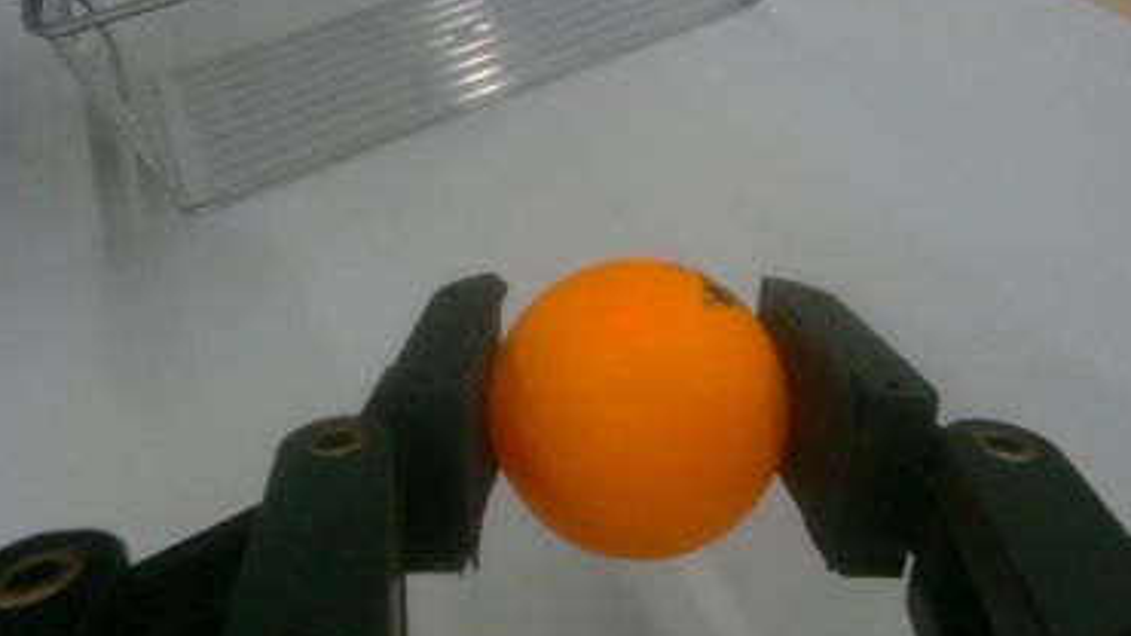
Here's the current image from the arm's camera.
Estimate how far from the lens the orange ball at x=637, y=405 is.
7.5 centimetres
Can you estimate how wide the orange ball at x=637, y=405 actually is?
3.7 centimetres
